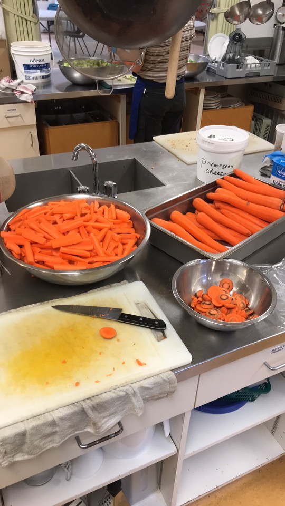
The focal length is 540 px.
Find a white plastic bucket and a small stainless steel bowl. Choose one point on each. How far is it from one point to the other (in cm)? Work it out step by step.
White plastic bucket: pixel (219, 151), depth ≈ 184.7 cm
Small stainless steel bowl: pixel (213, 276), depth ≈ 146.6 cm
Offset across the image ≈ 42.3 cm
Depth offset = 184.7 - 146.6 = 38.1 cm
Distance = √(offset across the image² + depth offset²) = √(42.3² + 38.1²) = 56.9 cm
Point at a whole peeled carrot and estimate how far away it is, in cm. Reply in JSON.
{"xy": [182, 234], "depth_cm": 156.7}
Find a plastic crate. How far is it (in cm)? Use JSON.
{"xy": [243, 68], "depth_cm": 339.2}
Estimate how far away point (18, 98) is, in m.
2.850
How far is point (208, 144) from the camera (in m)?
1.842
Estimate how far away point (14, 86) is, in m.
2.897
